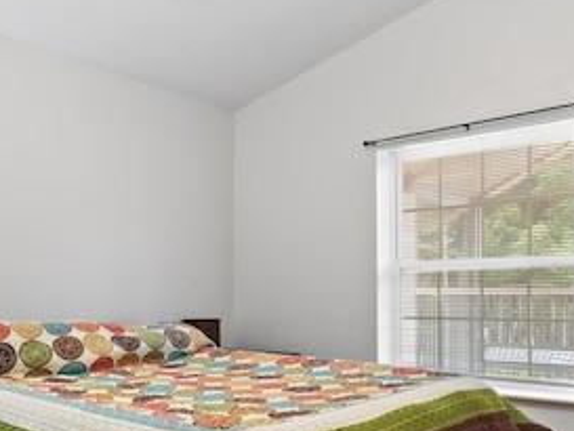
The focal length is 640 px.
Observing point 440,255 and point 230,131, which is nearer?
point 440,255

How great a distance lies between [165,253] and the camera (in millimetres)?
4238

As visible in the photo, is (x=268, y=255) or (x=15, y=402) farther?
(x=268, y=255)

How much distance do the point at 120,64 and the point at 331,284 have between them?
1936mm

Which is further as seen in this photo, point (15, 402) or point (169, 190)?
point (169, 190)

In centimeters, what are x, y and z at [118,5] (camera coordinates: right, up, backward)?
(-89, 109, -338)

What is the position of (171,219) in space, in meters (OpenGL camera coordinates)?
(-0.79, -0.03, -4.31)

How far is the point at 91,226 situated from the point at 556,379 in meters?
2.76

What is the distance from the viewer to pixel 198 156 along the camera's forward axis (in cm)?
456

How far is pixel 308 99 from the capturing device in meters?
4.48

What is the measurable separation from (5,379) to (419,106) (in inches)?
109

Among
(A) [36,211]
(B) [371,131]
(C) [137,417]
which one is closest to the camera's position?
(C) [137,417]

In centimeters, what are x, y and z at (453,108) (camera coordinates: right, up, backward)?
(96, 62, -385)

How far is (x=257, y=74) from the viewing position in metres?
4.42

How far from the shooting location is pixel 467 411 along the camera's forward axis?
228 cm

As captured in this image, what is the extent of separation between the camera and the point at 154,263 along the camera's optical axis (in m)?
4.16

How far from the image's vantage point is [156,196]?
4.22 m

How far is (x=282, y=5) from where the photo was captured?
145 inches

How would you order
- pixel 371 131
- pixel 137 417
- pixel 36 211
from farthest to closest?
pixel 371 131 → pixel 36 211 → pixel 137 417

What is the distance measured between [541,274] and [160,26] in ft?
8.24

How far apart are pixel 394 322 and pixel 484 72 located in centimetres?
157

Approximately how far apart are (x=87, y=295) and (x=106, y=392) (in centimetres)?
160

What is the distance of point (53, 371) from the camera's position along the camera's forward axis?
105 inches
